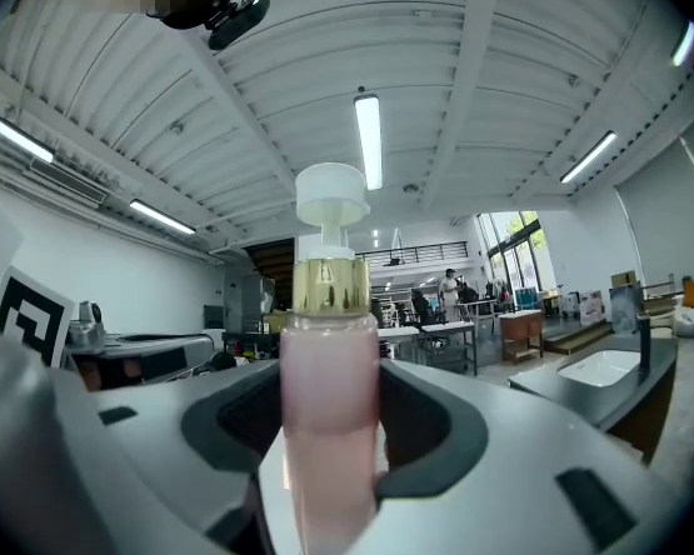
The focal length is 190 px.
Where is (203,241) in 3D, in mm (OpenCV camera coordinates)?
(-3384, -825, 3721)

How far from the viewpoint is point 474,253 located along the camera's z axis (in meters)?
5.251

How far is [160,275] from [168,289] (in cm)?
34.7

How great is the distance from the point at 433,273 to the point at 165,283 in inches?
276.04

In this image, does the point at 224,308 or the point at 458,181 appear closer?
the point at 458,181

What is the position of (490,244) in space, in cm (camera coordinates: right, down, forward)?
(444.3, -98.2, 505.0)

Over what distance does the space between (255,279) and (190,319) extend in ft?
6.698

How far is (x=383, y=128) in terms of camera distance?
164.5cm

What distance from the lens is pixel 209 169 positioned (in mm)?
1850

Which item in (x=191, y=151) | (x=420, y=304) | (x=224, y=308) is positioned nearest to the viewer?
(x=191, y=151)

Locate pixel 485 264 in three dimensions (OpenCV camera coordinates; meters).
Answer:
(4.116, -0.359, 4.951)

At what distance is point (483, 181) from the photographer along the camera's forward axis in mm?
2522

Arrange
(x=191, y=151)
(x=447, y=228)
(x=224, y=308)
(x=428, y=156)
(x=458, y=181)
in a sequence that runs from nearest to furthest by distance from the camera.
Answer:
(x=191, y=151) < (x=428, y=156) < (x=458, y=181) < (x=224, y=308) < (x=447, y=228)

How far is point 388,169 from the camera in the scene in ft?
7.610

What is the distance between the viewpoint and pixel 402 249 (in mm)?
5641

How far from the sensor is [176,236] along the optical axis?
10.814ft

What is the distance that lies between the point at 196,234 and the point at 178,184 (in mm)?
1735

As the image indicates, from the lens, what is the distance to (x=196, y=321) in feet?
12.580

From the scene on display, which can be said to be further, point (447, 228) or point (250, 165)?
point (447, 228)

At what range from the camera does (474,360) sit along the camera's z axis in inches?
93.88

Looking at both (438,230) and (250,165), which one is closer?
(250,165)

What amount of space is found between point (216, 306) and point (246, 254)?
169.1 centimetres

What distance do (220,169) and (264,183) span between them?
2.048 feet
